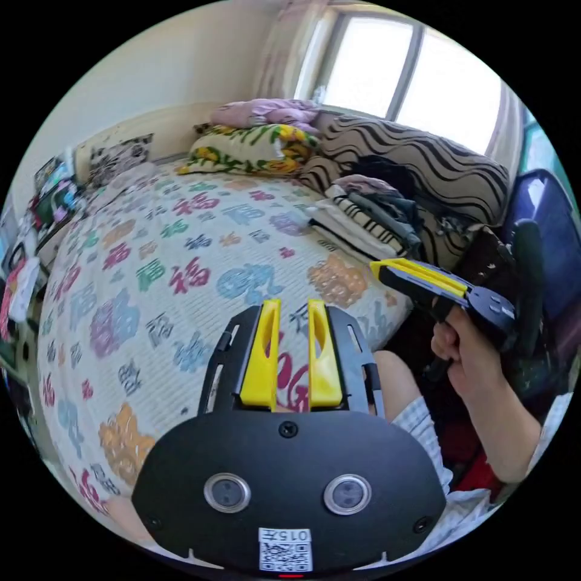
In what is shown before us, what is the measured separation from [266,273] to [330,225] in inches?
13.67

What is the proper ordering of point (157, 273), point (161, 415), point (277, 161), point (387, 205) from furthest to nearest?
1. point (277, 161)
2. point (387, 205)
3. point (157, 273)
4. point (161, 415)

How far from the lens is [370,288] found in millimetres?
570

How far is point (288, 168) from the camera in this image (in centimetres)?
104.1

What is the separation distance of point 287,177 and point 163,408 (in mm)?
1463

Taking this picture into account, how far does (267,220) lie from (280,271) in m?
0.311

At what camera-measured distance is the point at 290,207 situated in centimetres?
81.2

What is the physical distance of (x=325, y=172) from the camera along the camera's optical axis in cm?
95.3

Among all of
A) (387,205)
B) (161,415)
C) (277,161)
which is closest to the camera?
(161,415)

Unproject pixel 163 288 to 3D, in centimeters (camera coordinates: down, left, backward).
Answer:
(-2.5, 38.6, -42.4)

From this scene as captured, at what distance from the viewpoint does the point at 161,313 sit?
1.253 feet

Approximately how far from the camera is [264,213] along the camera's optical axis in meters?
0.735

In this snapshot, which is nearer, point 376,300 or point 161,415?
point 161,415

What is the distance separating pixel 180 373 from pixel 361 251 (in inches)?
28.12

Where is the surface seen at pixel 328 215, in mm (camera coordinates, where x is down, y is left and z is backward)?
(-331, -147, -638)

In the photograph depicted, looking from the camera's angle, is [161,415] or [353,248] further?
[353,248]

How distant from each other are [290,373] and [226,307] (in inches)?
9.17

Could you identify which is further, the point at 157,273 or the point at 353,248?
the point at 353,248

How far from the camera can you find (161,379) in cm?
29.3

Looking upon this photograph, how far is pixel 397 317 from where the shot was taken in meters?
0.559

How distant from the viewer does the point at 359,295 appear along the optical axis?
54.0 cm

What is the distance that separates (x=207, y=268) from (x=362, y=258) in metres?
0.573

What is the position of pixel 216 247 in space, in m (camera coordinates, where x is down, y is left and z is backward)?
(-0.171, 0.266, -0.548)
